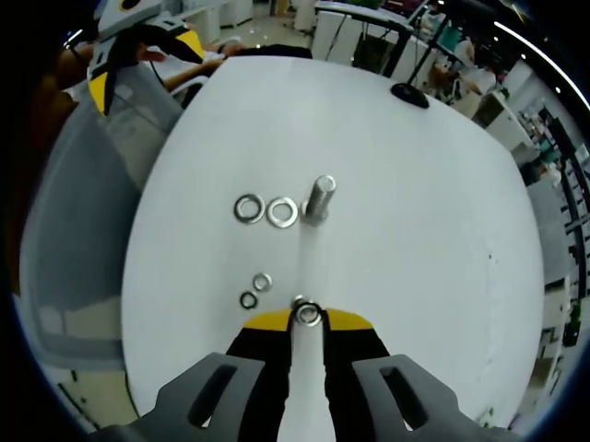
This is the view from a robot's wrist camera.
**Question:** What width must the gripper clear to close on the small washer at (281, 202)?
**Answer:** A grasp on the small washer at (281, 202) requires a jaw opening of about 1.4 in.

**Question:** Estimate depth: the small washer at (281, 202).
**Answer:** Along the camera's viewing axis, the small washer at (281, 202) is 8.7 in out.

